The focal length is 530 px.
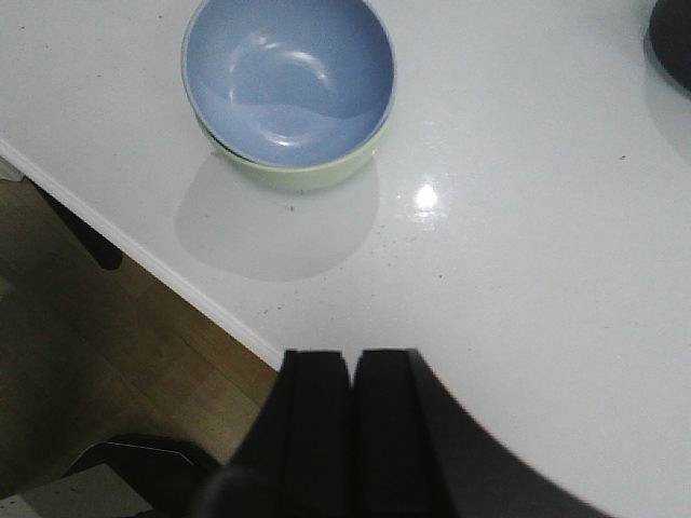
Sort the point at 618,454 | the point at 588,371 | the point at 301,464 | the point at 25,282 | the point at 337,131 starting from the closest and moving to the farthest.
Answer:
the point at 301,464 < the point at 618,454 < the point at 588,371 < the point at 337,131 < the point at 25,282

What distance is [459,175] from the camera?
38.9cm

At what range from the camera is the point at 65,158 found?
402mm

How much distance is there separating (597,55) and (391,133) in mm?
189

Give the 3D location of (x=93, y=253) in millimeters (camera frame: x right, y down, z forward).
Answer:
(-520, 14, 1120)

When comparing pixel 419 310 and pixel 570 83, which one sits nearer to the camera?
pixel 419 310

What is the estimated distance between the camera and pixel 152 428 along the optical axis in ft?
3.417

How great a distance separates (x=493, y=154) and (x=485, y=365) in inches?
6.29

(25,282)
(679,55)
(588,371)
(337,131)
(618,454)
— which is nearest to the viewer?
(618,454)

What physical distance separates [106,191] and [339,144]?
17.2cm

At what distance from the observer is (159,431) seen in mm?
1039

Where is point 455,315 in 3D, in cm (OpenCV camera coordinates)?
(7.2, 4.4, 34.0)

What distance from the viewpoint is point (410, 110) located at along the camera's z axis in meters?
0.418

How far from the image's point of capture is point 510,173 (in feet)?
1.276

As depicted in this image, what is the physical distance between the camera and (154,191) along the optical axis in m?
0.387

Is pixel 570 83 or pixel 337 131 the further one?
pixel 570 83

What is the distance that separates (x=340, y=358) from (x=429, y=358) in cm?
23.1

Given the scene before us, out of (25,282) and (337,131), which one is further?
(25,282)

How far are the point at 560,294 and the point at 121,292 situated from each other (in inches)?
40.81

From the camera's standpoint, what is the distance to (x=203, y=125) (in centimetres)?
32.9

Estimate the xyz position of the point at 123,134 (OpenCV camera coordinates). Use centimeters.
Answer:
(-16.8, -8.6, 41.1)

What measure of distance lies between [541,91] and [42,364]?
1.091m

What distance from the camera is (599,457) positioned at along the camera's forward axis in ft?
0.988
